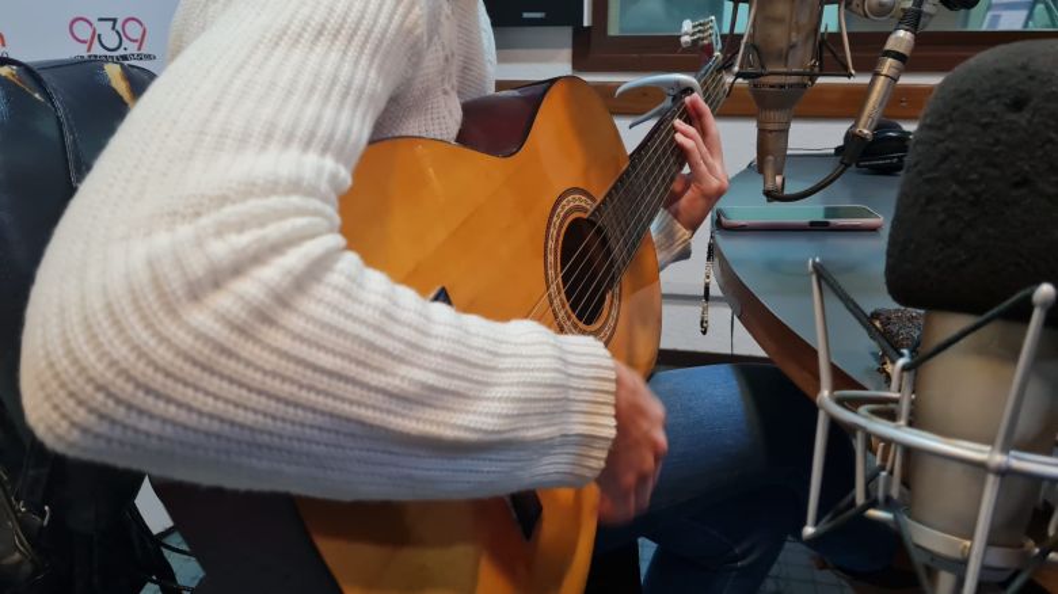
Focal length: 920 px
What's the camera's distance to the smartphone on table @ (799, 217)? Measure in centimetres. 89.6 centimetres.
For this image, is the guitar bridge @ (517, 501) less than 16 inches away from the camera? No.
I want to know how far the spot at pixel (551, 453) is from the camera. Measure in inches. 22.0 inches.
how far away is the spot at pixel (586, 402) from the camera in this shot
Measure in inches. 22.5 inches.
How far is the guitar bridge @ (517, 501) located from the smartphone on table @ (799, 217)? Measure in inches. 17.8 inches.
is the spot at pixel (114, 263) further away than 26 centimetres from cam Yes.
